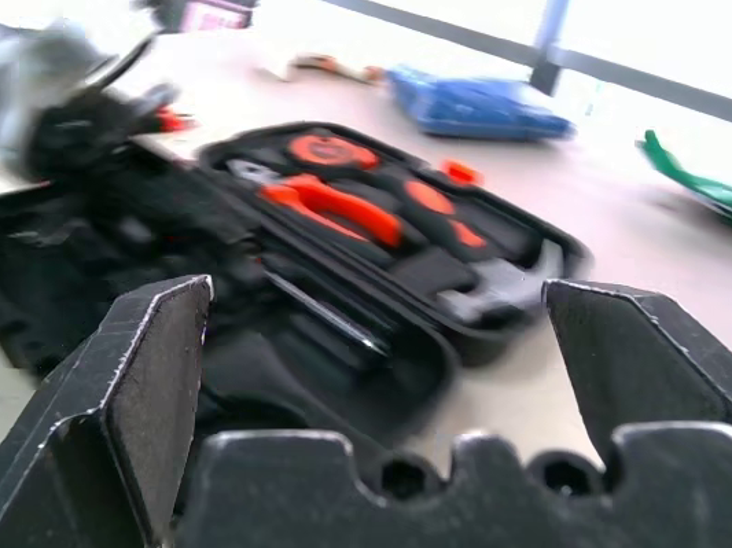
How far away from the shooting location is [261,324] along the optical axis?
252mm

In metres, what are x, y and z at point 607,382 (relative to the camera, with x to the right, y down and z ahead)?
(0.036, 0.016, 0.083)

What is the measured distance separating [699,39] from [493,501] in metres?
0.893

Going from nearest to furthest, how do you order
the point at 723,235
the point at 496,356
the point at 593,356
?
1. the point at 593,356
2. the point at 496,356
3. the point at 723,235

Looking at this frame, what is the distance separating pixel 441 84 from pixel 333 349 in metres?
0.371

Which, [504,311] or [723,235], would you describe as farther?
[723,235]

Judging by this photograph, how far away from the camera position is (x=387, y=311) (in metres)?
0.263

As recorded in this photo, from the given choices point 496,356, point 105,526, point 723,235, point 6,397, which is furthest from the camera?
point 723,235

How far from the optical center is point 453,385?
22.2 cm

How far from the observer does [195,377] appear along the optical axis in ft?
0.299

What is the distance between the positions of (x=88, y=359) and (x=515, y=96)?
0.564 meters

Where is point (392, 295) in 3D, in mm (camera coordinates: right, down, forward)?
(13, 11, 271)

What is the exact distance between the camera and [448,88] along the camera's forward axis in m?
0.532

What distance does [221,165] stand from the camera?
0.376m

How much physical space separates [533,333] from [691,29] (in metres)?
0.672

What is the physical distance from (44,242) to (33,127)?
0.067 m

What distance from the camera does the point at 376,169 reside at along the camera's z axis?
384mm

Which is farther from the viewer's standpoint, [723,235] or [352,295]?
[723,235]

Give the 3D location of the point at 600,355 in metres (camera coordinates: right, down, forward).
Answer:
(0.036, 0.013, 0.085)

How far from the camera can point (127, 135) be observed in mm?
268

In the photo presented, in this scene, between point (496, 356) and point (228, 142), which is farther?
point (228, 142)

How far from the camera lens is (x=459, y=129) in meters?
0.541

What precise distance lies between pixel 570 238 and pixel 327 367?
0.611 ft
